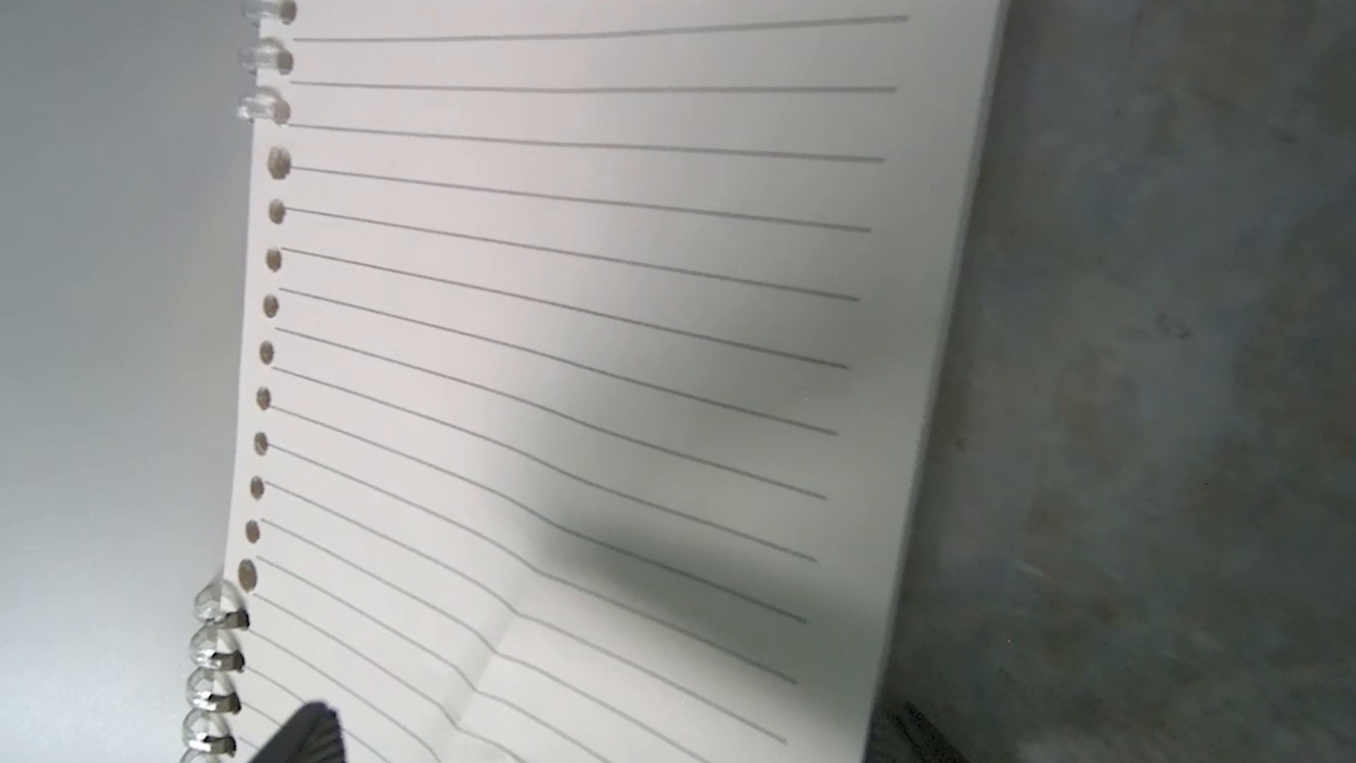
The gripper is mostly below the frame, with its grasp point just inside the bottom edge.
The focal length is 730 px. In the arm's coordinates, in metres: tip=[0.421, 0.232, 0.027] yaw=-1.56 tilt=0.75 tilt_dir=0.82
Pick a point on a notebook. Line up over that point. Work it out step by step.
Notebook: at (535, 384)
Spot straight below the gripper: (678, 684)
Gap right in the picture: about -0.027 m
Gap up in the picture: about 0.043 m
Picture right, in the arm's axes = (cos(yaw), sin(yaw)) = (cos(-1.56), sin(-1.56)) = (0.011, -1.000)
Picture up, in the arm's axes = (-sin(yaw), cos(yaw)) = (1.000, 0.011)
Move = gap right * picture right + gap up * picture up = -0.027 * (0.011, -1.000) + 0.043 * (1.000, 0.011) = (0.043, 0.027) m
New position = tip + move = (0.421, 0.232) + (0.043, 0.027) = (0.464, 0.259) m
Distance to move = sqrt(0.043^2 + 0.027^2) = 0.051 m
Lined up before the move (within 0.02 m)? 0.051 >= 0.02, so no
